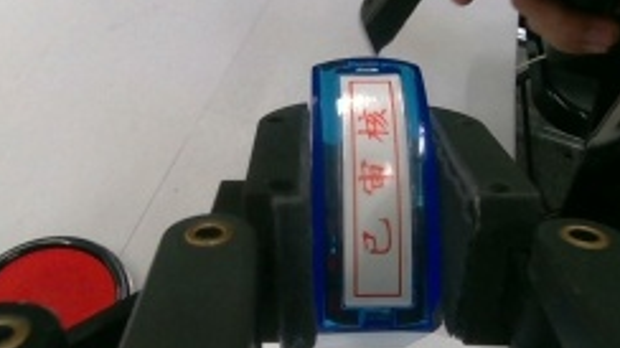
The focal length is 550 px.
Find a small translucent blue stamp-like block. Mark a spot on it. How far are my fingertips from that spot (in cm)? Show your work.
Where the fingertips would meet: at (352, 182), depth ≈ 10.8 cm
Small translucent blue stamp-like block: at (374, 153), depth ≈ 10.3 cm
Ahead = object depth − fingertip depth = 10.3 − 10.8 = -0.5 cm
Right of the fingertips ≈ 0.4 cm
Down from the fingertips ≈ -0.5 cm
Straight-line distance = √(ahead² + right² + down²) = √((-0.5)² + 0.4² + (-0.5)²) = 0.8 cm
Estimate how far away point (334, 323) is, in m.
0.101
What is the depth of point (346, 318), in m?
0.101
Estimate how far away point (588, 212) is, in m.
0.467
